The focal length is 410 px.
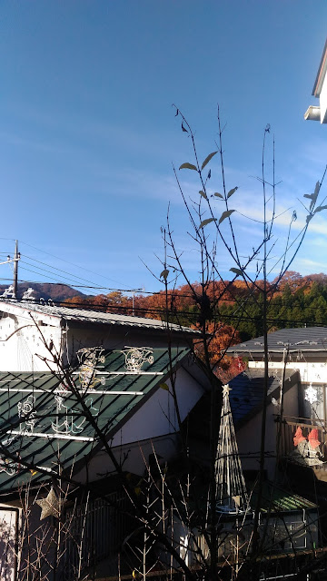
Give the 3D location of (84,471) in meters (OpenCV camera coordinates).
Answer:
(-1.10, 2.52, 5.75)

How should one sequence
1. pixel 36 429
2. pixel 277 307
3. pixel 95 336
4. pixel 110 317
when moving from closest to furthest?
pixel 277 307, pixel 36 429, pixel 95 336, pixel 110 317

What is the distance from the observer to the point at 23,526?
401 cm

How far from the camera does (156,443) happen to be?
742 cm

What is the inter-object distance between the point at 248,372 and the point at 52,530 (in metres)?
8.69

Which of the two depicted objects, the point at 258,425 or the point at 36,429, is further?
the point at 258,425

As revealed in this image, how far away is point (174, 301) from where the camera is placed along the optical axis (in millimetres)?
2105

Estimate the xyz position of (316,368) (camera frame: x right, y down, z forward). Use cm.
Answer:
(482, 245, 1302)

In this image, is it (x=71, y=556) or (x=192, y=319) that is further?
(x=71, y=556)

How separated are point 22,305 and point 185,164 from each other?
29.8 feet

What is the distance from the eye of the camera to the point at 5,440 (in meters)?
6.37

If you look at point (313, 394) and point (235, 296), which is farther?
point (313, 394)

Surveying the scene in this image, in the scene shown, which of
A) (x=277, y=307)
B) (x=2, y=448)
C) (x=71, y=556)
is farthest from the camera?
(x=71, y=556)

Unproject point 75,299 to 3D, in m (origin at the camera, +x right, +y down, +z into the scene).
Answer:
(-4.45, 0.44, 20.98)

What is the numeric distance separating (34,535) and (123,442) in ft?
6.09

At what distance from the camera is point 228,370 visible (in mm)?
22266

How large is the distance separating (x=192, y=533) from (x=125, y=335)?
8741mm

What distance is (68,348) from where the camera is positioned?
30.8ft

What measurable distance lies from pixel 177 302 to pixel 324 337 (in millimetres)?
12105

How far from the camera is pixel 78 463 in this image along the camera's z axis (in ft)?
17.4

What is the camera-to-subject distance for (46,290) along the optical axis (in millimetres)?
33562

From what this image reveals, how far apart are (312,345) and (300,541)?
23.9ft

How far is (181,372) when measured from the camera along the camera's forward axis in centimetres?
851
